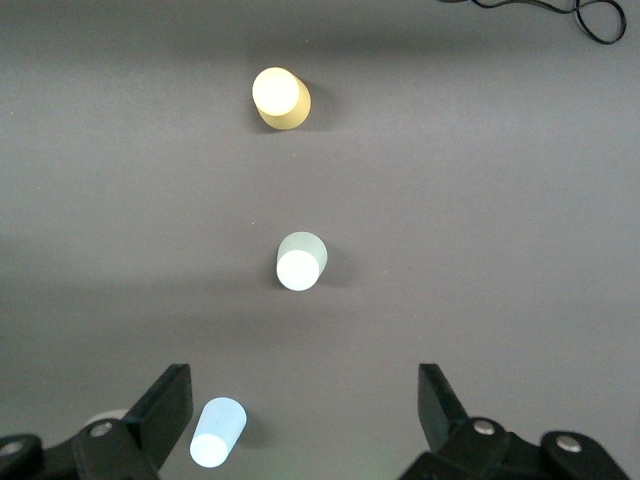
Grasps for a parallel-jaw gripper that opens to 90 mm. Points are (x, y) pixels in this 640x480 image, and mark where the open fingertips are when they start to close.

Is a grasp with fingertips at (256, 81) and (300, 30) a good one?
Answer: No

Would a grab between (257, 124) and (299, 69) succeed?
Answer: Yes

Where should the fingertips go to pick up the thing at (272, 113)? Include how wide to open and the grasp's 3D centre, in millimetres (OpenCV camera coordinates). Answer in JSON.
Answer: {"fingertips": [[256, 120], [305, 77]], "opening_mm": 83, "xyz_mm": [-54, -183, 496]}

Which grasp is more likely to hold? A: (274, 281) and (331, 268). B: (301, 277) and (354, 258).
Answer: A

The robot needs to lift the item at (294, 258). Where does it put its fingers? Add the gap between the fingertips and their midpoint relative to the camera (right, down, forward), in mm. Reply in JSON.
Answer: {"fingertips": [[274, 252], [327, 269]], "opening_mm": 77, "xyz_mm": [-30, 27, 534]}

